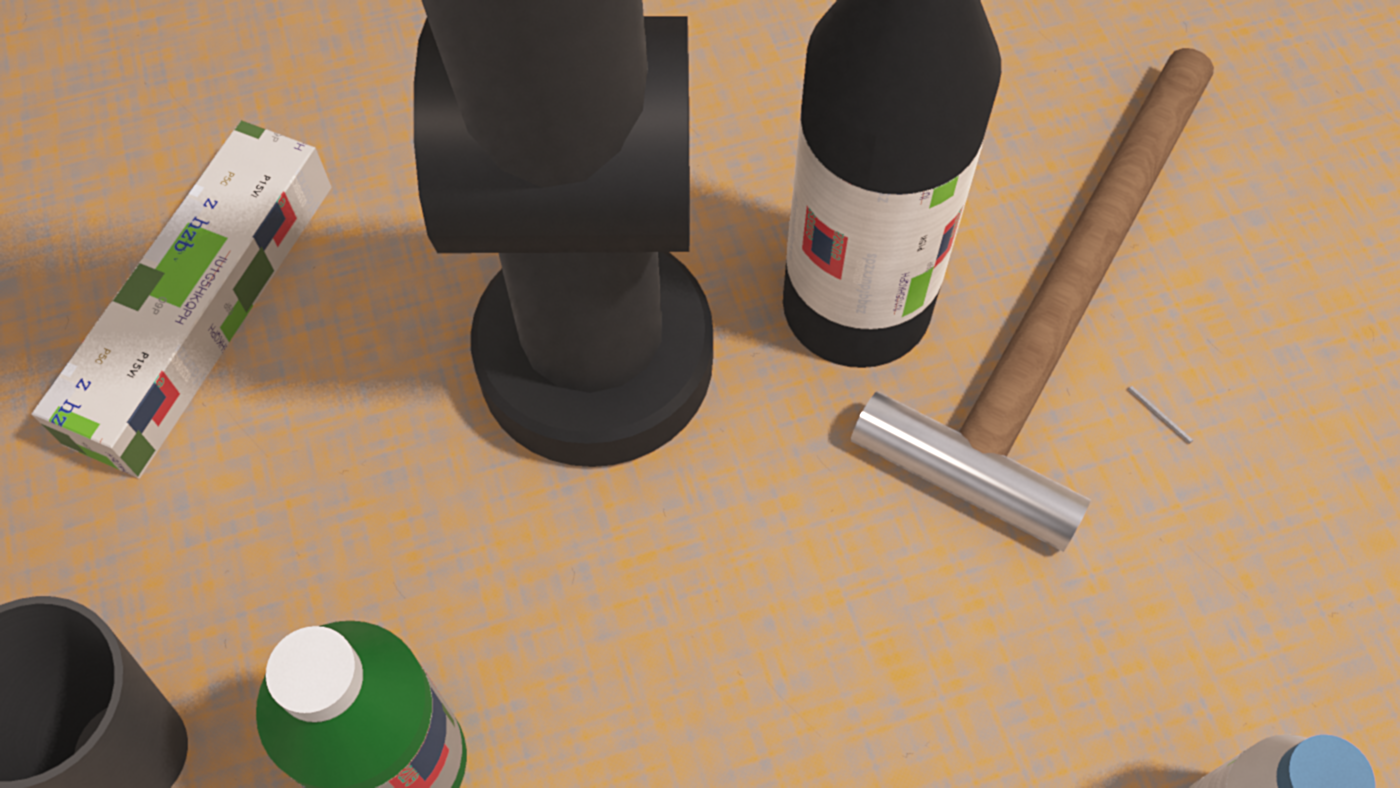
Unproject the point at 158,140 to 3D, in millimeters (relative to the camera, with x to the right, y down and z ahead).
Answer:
(-292, -137, 762)

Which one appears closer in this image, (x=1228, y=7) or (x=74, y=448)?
(x=74, y=448)

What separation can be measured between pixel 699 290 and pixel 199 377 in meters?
0.248

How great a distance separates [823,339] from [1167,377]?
172mm

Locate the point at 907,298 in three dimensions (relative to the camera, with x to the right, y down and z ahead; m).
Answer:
(0.095, -0.044, 0.644)

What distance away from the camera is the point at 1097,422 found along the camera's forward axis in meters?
0.685

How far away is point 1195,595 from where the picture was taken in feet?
2.119

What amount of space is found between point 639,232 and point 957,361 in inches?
9.54

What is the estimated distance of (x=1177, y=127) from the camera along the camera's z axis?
73.8 centimetres

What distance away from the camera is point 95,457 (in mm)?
673

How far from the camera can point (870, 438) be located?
66.0 cm

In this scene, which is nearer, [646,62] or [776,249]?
[646,62]

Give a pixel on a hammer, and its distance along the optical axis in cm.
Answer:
(1042, 337), 67.7 cm

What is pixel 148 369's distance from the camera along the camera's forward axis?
0.658 meters

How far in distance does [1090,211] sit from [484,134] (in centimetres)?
36.0

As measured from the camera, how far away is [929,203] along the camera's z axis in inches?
22.61

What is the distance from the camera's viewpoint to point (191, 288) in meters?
0.678

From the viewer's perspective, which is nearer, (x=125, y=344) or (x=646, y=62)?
(x=646, y=62)
